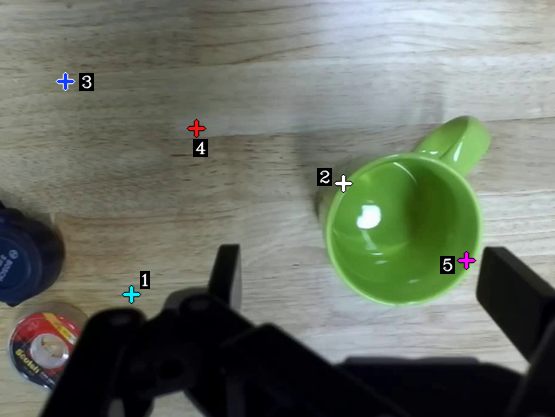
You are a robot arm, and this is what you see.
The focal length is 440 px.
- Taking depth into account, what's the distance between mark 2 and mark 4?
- 0.140 metres
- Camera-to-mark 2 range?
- 0.239 metres
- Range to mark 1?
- 0.354 metres
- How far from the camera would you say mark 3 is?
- 0.328 metres
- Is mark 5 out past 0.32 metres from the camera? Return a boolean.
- false
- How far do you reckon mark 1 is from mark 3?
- 0.169 metres
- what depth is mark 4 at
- 0.330 metres
